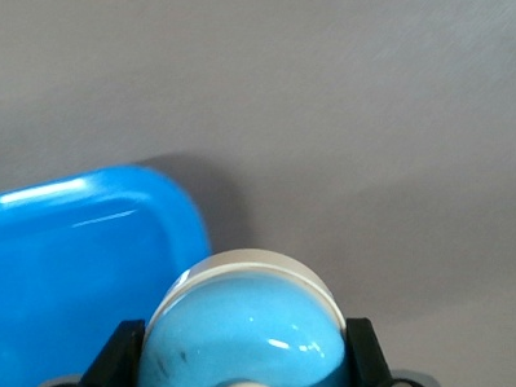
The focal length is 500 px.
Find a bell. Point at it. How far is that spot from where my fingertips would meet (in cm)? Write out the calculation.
Where the fingertips would meet: pixel (244, 339), depth: about 16.4 cm
Bell: pixel (245, 366), depth: about 11.9 cm
Forward = object depth - fingertip depth = 11.9 - 16.4 = -4.5 cm
Right of the fingertips: about 0.3 cm
Down from the fingertips: about -1.0 cm
Distance = sqrt(forward^2 + right^2 + down^2) = sqrt((-4.5)^2 + 0.3^2 + (-1.0)^2) = 4.6 cm
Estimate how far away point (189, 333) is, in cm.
12.4
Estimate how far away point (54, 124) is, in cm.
24.8
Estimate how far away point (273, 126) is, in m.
0.243
